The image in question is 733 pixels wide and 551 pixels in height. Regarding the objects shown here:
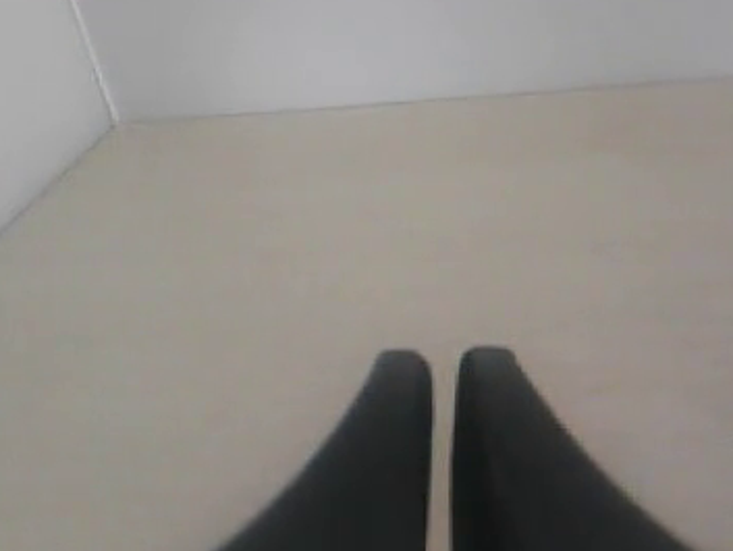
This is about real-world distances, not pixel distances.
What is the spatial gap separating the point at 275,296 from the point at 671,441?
0.759ft

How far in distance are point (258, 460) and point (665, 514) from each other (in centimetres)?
16.8

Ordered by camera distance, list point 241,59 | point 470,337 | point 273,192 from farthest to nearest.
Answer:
1. point 241,59
2. point 273,192
3. point 470,337

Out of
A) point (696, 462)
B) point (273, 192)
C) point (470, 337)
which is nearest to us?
point (696, 462)

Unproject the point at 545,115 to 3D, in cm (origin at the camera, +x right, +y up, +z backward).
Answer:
(11.9, 10.7, -67.2)

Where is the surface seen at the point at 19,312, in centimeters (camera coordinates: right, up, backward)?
(-19.0, -1.9, -58.8)

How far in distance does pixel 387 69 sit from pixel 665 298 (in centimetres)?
31.4

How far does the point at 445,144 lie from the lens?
0.662m

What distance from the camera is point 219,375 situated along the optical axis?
49.7cm

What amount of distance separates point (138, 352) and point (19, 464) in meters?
0.079

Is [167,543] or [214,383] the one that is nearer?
[167,543]

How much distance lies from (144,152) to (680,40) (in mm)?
387

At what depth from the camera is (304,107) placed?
74.9cm

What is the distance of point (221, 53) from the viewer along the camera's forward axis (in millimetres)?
738

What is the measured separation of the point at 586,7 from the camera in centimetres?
64.9

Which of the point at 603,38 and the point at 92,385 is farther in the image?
the point at 603,38

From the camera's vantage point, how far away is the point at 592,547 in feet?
0.245

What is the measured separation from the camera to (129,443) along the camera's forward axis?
0.467 m

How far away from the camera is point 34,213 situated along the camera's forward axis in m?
0.700

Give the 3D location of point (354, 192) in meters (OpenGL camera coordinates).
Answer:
(-0.008, 0.051, -0.631)

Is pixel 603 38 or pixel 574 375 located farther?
pixel 603 38

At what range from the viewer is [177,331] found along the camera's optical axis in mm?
537
